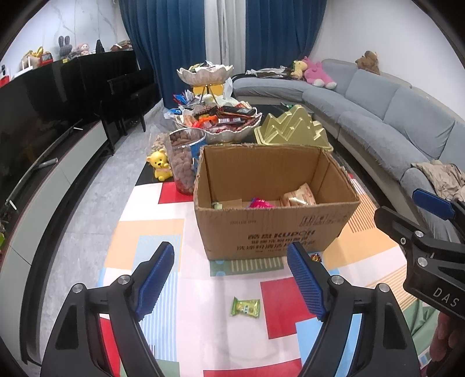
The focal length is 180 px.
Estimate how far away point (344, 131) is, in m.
1.084
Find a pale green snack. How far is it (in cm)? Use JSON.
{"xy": [244, 306], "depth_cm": 24.1}
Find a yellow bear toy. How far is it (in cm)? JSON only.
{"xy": [159, 159], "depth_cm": 45.0}
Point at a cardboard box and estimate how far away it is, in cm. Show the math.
Position in the image: (246, 172)
Opposite edges: (274, 145), (278, 256)
Span in pixels = √((278 − 274)² + (256 − 145)²) = 111 px
Real span ≈ 20.0 cm
Distance = focal length × real span / span in pixels = 180 × 20.0 / 111 = 32.4 cm
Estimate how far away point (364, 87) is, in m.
1.234
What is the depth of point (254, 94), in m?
1.667
